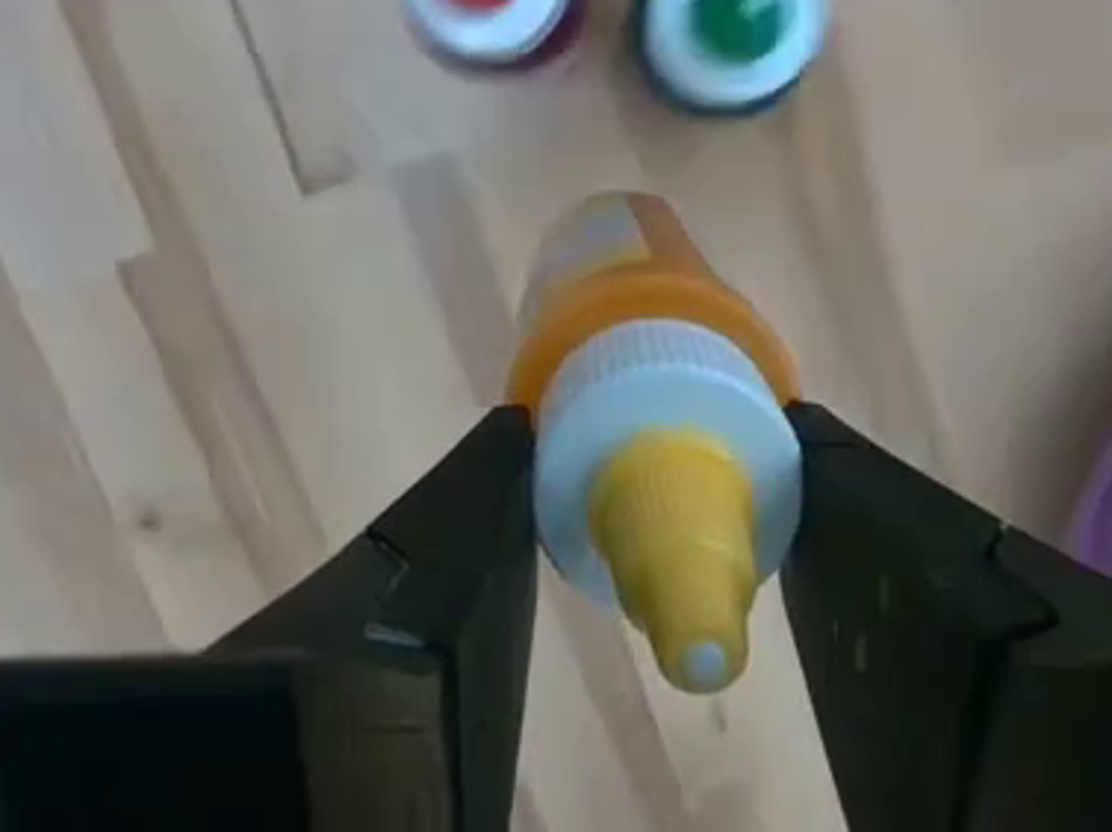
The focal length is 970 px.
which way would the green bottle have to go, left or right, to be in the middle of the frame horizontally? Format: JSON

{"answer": "left"}

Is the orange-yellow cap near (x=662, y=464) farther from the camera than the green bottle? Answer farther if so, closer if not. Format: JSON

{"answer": "closer"}

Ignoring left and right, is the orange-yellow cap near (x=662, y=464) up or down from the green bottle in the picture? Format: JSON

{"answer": "down"}

